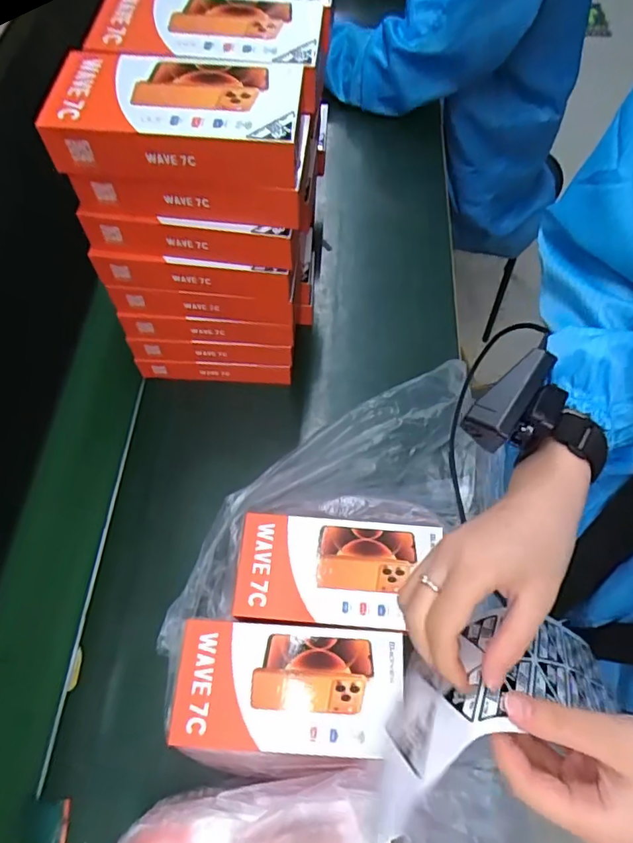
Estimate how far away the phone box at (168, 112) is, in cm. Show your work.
Edge pixels: (40, 110), (298, 129)
Physical span ≈ 20.3 cm
Apparent span = √((298 − 40)² + (129 − 110)²) = 259 px
Focal length ≈ 510 px
Distance = focal length × physical span / apparent span = 510 × 20.3 / 259 = 40.0 cm
